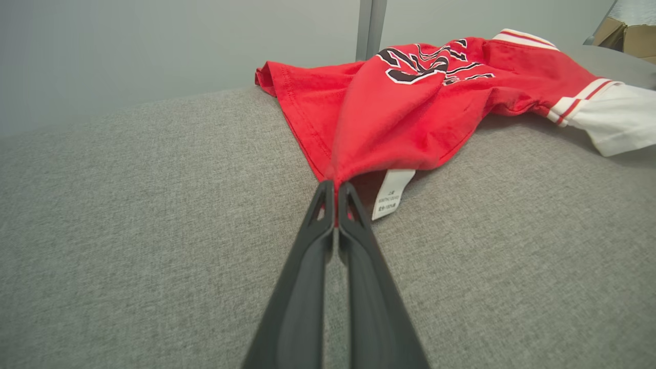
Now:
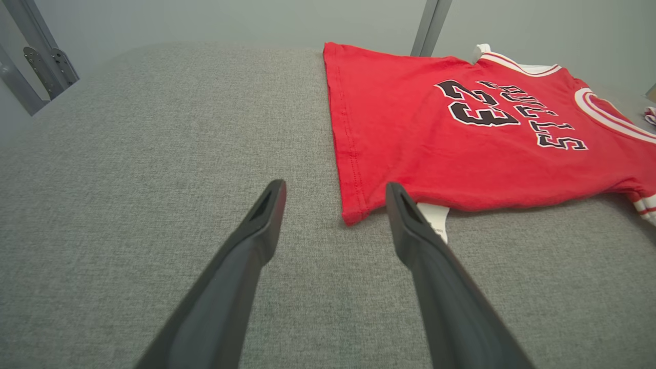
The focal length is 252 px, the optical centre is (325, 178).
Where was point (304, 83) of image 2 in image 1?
[221, 200]
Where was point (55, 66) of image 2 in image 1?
out of view
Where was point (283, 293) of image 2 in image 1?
out of view
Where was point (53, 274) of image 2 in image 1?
out of view
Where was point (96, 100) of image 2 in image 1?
out of view
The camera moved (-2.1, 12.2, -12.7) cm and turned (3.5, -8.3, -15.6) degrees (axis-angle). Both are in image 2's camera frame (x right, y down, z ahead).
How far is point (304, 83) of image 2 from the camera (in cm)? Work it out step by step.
In image 1: (221, 200)
Lens distortion: small
Without the rotation = (221, 200) rotated by (-3.5, 8.3, 15.6) degrees = (257, 191)
Shift in y = 191 - 83 = 108 px
Pixels from centre = 191 - 178 = 13 px
Depth = (focal length · move down - pixels from centre · move ahead) / shift = (252 · 12.2 - 13 · (-12.7)) / 108 = (3074.4 - (-165.1)) / 108 = 3239.5 / 108 = 30.0 cm
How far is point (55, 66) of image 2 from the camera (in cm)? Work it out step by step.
In image 1: out of view, so can't triangulate
Estimated depth ≈ 61.0 cm
